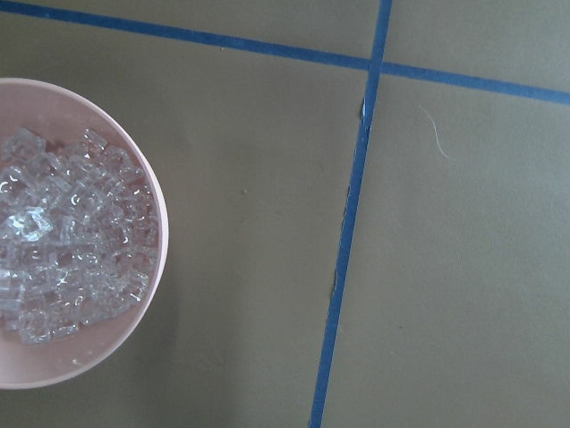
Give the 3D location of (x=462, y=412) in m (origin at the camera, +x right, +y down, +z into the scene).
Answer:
(0.159, 0.178, 0.370)

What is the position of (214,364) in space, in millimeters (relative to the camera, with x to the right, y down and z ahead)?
(-63, 134, 369)

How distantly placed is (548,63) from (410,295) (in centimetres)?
23.8

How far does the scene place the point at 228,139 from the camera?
0.364 metres

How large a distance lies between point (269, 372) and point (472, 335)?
0.183 metres

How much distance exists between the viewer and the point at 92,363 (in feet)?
0.891

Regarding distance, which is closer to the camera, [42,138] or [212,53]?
[42,138]

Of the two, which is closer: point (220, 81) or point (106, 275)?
point (106, 275)

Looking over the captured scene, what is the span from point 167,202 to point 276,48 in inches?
6.51

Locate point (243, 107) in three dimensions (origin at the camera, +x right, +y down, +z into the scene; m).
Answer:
(-0.036, -0.093, 0.363)

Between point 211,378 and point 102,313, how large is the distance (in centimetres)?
11.2

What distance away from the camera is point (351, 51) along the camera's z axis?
36.1 centimetres

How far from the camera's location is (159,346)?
1.210 feet

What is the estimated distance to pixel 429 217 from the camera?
36.6 centimetres

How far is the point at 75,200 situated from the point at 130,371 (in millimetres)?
160

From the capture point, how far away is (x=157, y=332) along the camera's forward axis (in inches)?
14.51

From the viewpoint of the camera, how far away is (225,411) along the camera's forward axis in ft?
1.216

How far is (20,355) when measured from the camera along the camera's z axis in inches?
12.41

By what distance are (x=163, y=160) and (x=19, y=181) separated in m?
0.111

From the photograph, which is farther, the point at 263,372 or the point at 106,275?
the point at 263,372

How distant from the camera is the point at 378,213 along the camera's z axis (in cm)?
36.6
